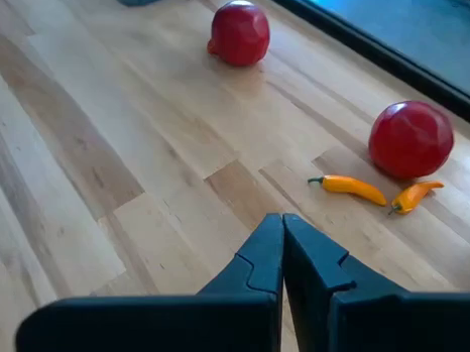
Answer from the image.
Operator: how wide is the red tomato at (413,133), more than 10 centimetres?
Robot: no
